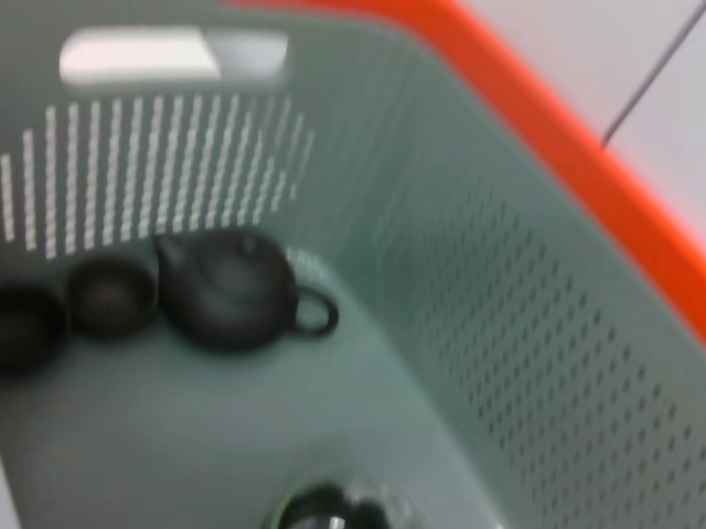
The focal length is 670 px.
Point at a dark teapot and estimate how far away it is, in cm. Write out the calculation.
Position in the image: (232, 294)
Endpoints: (242, 230), (253, 347)
Size in pixels = sqrt((253 - 242)**2 + (347 - 230)**2) = 118 px
Actual size ~ 7.1 cm
Distance from the camera = focal length * actual size / size in pixels = 670 * 7.1 / 118 = 40.3 cm
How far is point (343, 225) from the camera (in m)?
0.46
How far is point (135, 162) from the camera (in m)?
0.36
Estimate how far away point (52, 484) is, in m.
0.34
